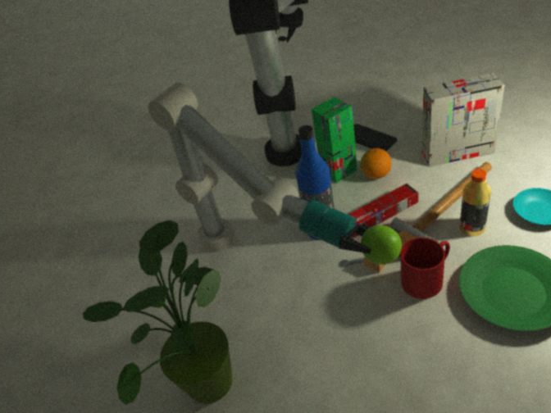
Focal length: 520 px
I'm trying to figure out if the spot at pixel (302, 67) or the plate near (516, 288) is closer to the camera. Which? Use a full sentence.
In this photo, of the spot at pixel (302, 67) and the plate near (516, 288), the one closer to the camera is the plate near (516, 288).
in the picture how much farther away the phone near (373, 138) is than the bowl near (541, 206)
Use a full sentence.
The phone near (373, 138) is more remote from the camera than the bowl near (541, 206) by 0.9 feet.
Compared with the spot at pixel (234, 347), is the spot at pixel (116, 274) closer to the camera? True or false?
False.
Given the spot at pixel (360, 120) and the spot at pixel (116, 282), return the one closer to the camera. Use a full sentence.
In this photo, of the spot at pixel (360, 120) and the spot at pixel (116, 282), the one closer to the camera is the spot at pixel (116, 282).
